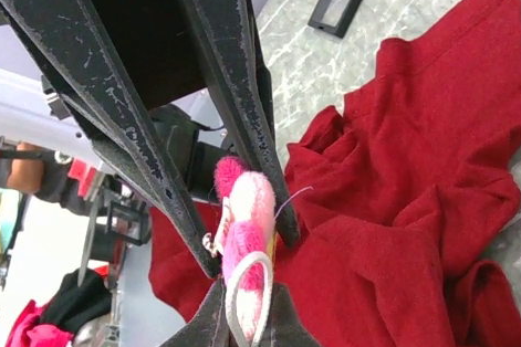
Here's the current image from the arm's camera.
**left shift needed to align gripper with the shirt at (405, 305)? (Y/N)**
N.

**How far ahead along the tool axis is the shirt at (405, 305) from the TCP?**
4.4 centimeters from the fingertips.

